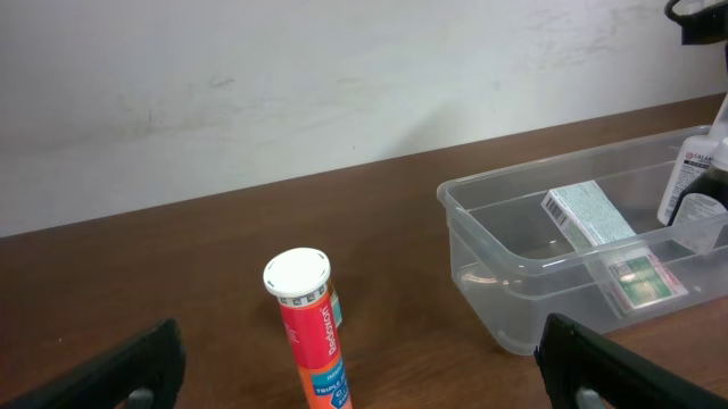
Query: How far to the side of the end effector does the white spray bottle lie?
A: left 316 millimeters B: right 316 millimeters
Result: B
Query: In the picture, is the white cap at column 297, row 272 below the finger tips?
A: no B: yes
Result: A
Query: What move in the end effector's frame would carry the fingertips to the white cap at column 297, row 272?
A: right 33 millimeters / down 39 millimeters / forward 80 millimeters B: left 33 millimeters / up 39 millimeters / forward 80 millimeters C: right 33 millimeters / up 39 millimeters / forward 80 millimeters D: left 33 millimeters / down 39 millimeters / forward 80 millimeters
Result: D
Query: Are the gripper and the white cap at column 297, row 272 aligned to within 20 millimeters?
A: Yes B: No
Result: B
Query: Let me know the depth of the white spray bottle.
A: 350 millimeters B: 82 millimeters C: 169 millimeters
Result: A
